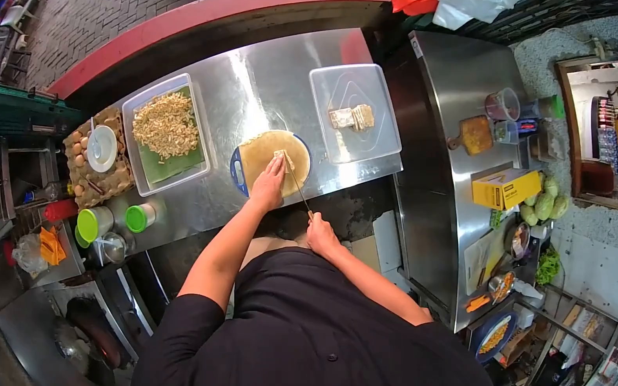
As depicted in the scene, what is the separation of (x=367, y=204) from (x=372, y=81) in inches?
39.17

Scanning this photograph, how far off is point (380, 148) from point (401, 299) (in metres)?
0.541

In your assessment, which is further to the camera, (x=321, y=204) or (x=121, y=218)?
(x=321, y=204)

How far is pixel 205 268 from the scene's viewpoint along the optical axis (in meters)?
0.377

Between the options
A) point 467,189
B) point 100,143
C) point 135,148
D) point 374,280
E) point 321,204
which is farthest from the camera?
point 321,204

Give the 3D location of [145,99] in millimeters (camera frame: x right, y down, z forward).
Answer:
(-593, -346, 678)

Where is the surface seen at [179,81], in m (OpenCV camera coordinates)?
(-0.459, -0.401, 0.702)

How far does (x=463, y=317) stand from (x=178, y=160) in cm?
150.3

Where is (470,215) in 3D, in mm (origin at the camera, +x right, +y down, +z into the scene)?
(697, 89, 875)

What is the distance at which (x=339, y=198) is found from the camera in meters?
1.590

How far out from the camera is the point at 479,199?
2.751 ft

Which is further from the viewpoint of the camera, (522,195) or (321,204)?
(321,204)

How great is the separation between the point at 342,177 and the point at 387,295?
46.8 cm

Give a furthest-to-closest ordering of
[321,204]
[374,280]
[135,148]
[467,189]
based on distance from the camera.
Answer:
[321,204], [467,189], [135,148], [374,280]

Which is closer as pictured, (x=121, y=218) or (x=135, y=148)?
(x=135, y=148)

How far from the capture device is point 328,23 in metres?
0.971

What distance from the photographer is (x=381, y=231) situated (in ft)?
5.450

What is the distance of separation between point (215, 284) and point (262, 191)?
0.328m

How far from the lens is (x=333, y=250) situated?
59.4 centimetres

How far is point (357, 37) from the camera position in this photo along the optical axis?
2.634ft

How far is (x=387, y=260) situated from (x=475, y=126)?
1.189 m

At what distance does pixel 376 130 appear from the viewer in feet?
2.684

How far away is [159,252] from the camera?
131.0 cm
